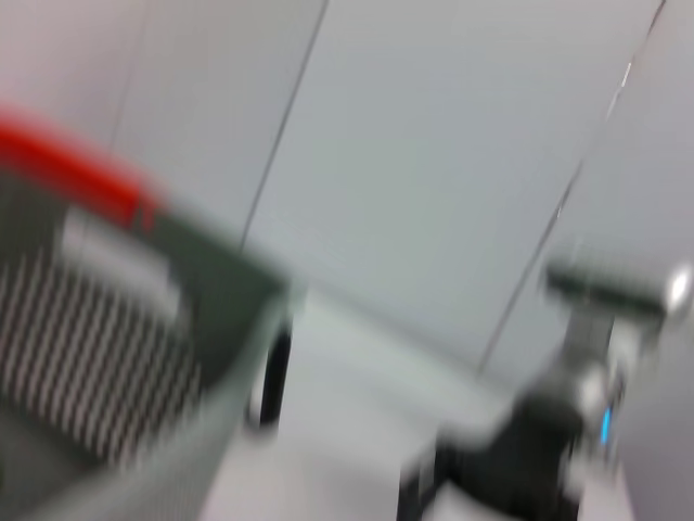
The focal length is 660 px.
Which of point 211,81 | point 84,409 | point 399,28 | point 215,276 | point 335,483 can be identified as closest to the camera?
point 215,276

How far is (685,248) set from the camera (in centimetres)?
84.1

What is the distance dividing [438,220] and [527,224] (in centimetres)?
11.6

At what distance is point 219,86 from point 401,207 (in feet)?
1.034

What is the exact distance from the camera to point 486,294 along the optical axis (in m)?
0.911

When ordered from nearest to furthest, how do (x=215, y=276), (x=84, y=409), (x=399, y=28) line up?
(x=215, y=276) → (x=84, y=409) → (x=399, y=28)

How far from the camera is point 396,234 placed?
92.2 centimetres

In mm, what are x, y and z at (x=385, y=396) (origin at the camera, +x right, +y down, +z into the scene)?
(54, 157, 789)

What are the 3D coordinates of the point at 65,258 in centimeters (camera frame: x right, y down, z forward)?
(-17.9, -0.4, 43.5)

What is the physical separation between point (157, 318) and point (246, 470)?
187mm

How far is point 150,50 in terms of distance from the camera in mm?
576

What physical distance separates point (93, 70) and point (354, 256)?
1.622 ft

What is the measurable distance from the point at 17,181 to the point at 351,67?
21.60 inches

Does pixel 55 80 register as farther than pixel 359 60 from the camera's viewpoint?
No

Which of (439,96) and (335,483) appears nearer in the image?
(335,483)

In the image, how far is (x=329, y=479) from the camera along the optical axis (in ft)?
1.936

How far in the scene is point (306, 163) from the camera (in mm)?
930

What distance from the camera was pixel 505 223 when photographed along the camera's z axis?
884 mm

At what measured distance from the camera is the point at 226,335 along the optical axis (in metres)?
0.396

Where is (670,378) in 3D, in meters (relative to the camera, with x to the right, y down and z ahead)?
(0.425, 0.146, 0.858)

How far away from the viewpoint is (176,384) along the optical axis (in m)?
0.423

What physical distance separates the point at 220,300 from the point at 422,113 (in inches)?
22.05
